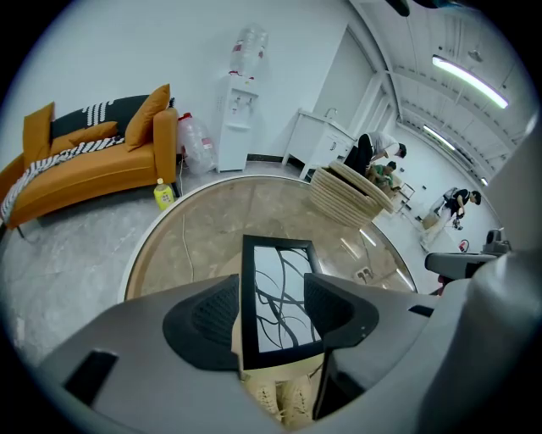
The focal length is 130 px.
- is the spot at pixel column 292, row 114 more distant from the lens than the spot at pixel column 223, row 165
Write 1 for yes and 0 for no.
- 1
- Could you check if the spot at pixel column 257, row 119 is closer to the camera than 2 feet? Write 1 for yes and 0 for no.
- 0
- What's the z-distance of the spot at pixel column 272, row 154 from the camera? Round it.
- 6 feet
